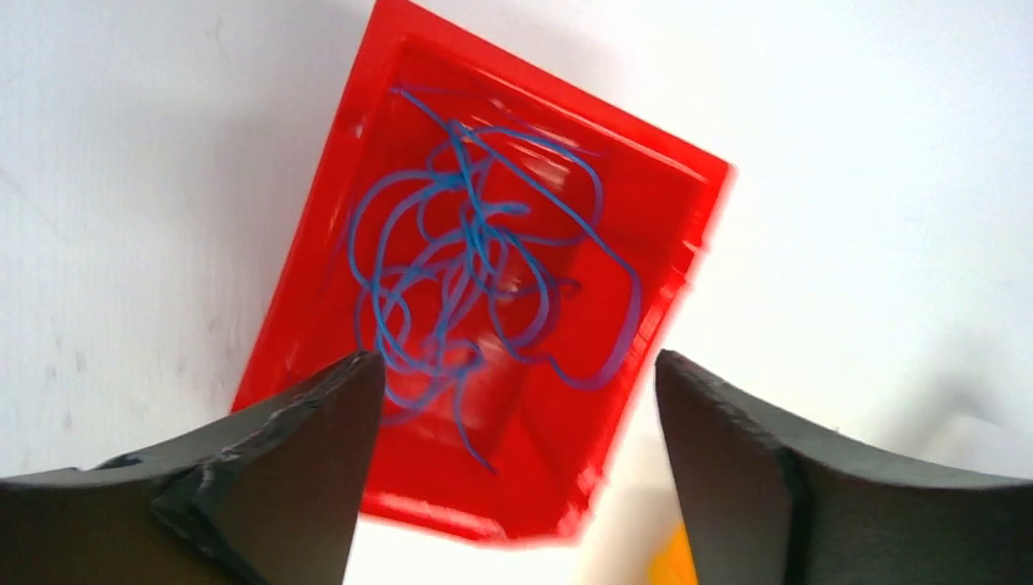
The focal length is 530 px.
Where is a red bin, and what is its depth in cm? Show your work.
Location: (634, 219)
Edge pixels: (372, 515), (559, 79)
Span in pixels = sqrt((559 - 372)**2 + (515 - 79)**2) = 474 px
Real span ~ 18.0 cm
Distance = focal length * real span / span in pixels = 530 * 18.0 / 474 = 20.1 cm
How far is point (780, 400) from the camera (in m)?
0.304
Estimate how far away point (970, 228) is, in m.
0.314
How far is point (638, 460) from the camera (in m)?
0.289
